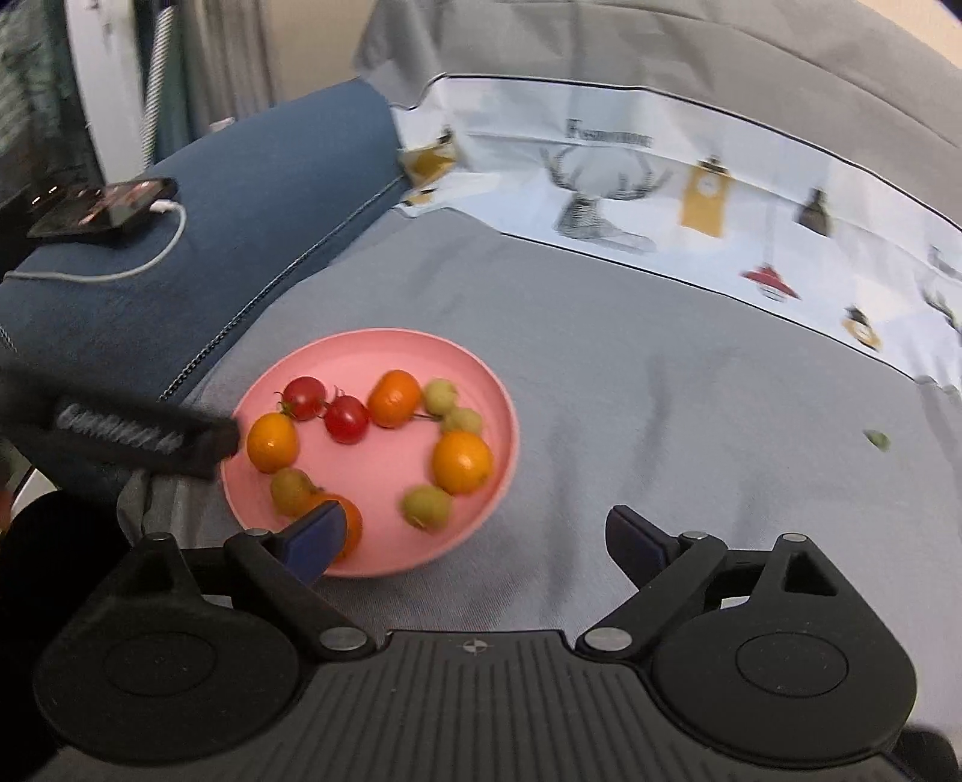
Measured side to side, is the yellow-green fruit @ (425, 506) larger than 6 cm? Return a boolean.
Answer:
false
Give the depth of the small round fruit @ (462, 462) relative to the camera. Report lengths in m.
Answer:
~0.264 m
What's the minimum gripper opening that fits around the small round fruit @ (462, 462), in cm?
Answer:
~3.7 cm
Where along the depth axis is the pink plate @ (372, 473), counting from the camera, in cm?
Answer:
~28.8 cm
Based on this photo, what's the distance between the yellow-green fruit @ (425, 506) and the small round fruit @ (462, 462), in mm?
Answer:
~33 mm
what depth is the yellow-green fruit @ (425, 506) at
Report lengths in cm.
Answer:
~25.5 cm
